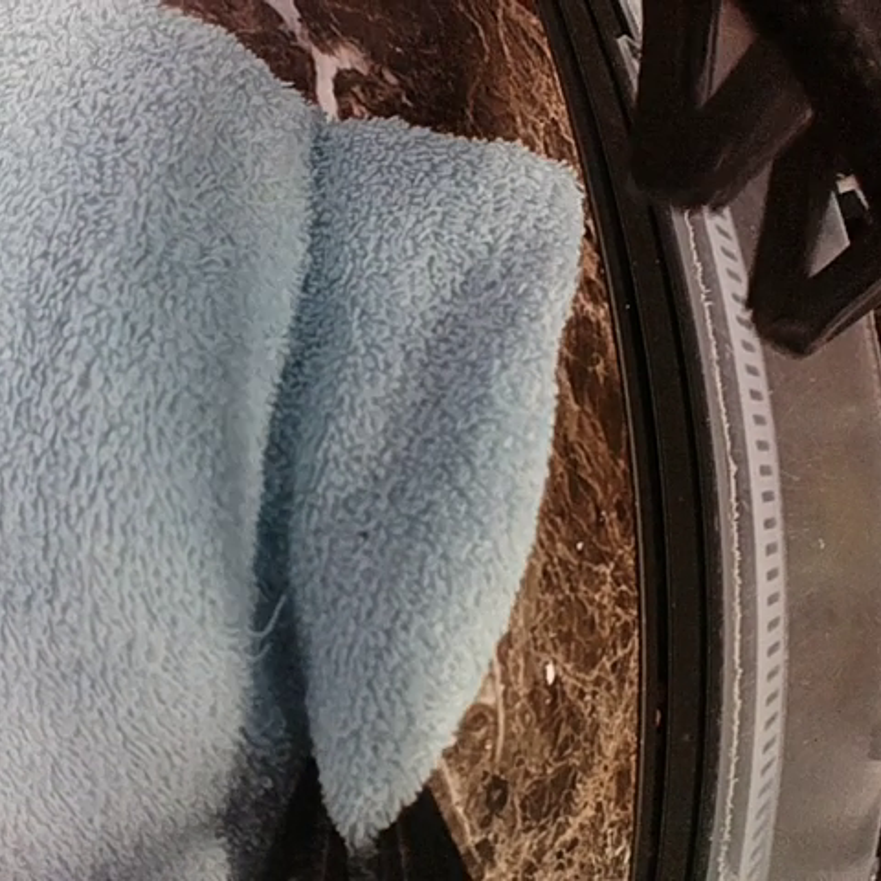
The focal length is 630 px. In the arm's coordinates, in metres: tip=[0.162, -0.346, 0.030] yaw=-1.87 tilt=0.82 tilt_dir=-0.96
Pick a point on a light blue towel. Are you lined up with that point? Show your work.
Light blue towel: pixel (166, 362)
Spot straight below the gripper: (341, 765)
Offset right in the picture ≈ -0.032 m
Offset up in the picture ≈ 0.064 m
Picture right, in the arm's axes = (cos(yaw), sin(yaw)) = (cos(-1.87), sin(-1.87)) = (-0.295, -0.956)
Picture up, in the arm's axes = (-sin(yaw), cos(yaw)) = (0.956, -0.295)
Move = offset right × picture right + offset up × picture up = -0.032 × (-0.295, -0.956) + 0.064 × (0.956, -0.295) = (0.071, 0.012) m
Goal = tip + move = (0.162, -0.346) + (0.071, 0.012) = (0.233, -0.334) m
Length of the move = √(0.071² + 0.012²) = 0.072 m
Lined up (within 0.02 m)? 0.072 ≥ 0.02, so no
